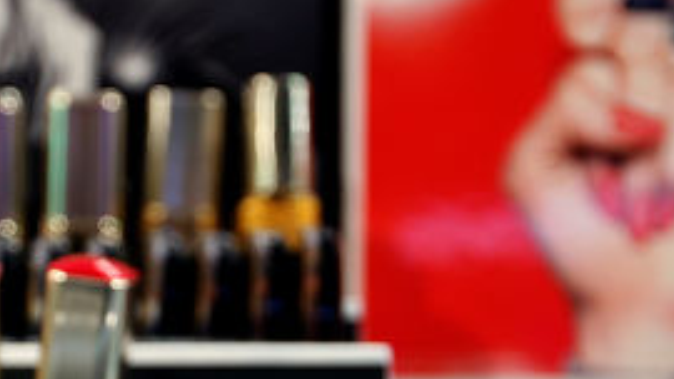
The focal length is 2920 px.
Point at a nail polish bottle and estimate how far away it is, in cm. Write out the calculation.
Pixel: (183, 213)
Edges: (183, 335), (185, 88)
Span in the image = sqrt((185 - 183)^2 + (335 - 88)^2) = 247 px
True span: about 6.7 cm
Depth = focal length * true span / span in the image = 2920 * 6.7 / 247 = 79.2 cm
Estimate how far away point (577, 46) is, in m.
0.85
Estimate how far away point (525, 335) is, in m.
0.85
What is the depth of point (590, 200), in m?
0.85
